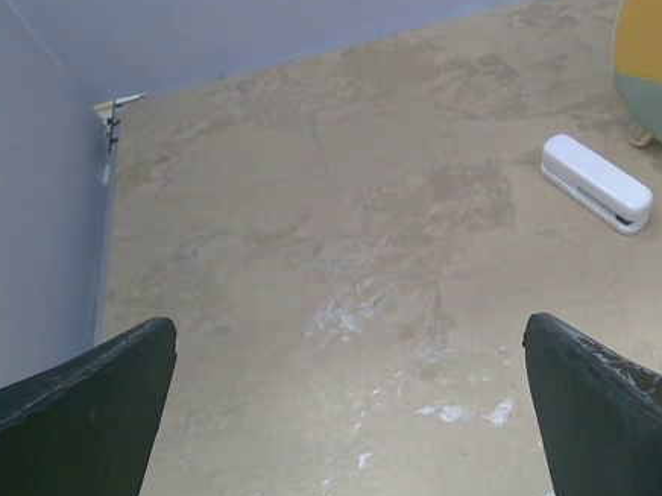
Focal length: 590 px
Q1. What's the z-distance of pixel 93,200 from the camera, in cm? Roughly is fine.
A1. 67 cm

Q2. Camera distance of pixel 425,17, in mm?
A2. 690 mm

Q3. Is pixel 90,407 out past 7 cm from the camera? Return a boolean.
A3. True

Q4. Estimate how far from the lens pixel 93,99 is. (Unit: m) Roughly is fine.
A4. 0.74 m

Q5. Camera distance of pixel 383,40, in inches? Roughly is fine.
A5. 27 in

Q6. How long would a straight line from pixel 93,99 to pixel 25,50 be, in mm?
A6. 119 mm

